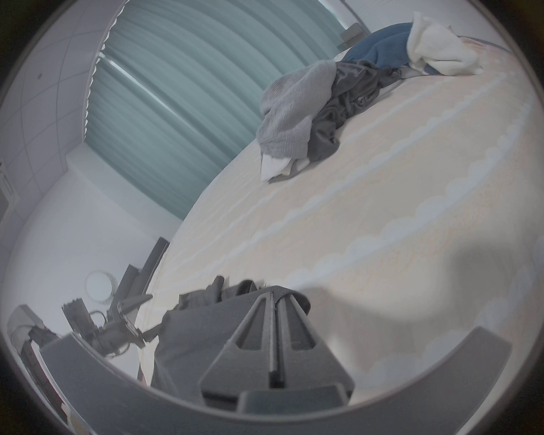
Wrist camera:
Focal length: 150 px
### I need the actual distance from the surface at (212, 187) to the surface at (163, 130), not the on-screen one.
Approximately 115.9cm.

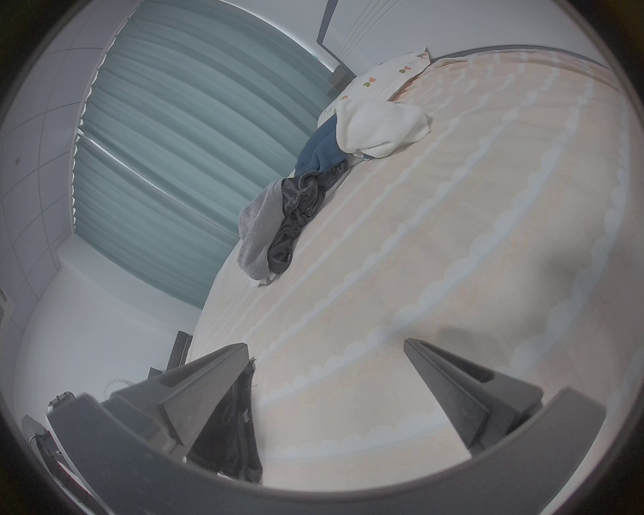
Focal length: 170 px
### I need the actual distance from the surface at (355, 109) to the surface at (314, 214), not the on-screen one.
Approximately 22.7cm.

